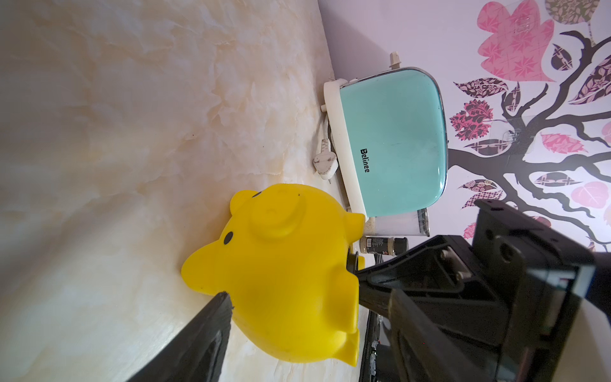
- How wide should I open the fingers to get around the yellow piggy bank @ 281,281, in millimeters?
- It measures about 112 millimeters.
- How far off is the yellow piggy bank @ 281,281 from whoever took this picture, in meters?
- 0.118 meters.
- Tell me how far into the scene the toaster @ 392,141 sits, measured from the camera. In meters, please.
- Close to 0.383 meters.
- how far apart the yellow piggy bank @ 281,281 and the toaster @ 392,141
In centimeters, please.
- Somewhere around 33.5 centimeters.
